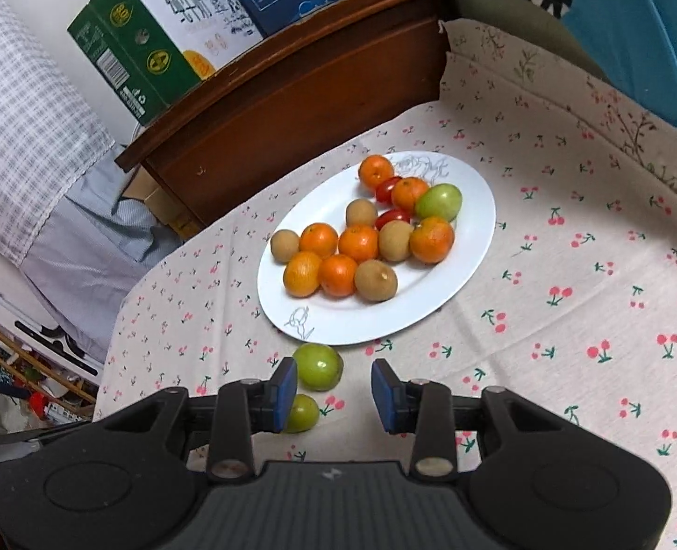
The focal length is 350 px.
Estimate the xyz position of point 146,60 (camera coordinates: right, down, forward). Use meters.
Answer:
(-0.225, -0.257, 0.310)

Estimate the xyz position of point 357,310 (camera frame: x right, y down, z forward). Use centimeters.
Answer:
(1.3, 2.4, 23.5)

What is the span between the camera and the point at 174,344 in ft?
1.09

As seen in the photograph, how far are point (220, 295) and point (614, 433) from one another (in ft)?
1.13

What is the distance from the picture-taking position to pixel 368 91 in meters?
0.38

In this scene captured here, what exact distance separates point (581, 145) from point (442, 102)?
20.4 cm

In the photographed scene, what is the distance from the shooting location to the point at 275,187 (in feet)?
1.41

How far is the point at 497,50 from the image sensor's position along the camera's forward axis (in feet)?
0.80

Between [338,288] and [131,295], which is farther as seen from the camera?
[131,295]

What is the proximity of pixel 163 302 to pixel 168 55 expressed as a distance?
0.31m

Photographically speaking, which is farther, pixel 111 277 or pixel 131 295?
pixel 111 277

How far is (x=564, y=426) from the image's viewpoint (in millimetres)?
62

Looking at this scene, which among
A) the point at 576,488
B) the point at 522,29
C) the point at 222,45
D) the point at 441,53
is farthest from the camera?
the point at 222,45

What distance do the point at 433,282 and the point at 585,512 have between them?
0.604 feet

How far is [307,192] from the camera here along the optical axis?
386 millimetres

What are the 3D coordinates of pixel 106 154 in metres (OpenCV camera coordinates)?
(-0.499, -0.264, 0.599)

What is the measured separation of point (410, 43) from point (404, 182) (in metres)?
0.21

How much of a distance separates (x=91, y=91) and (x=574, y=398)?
3.285 ft

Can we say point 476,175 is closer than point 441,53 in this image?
Yes

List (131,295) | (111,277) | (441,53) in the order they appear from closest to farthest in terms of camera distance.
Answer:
1. (441,53)
2. (131,295)
3. (111,277)

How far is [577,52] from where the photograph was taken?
0.499 feet

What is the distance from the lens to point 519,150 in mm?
265

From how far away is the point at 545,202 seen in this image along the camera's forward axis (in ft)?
0.72
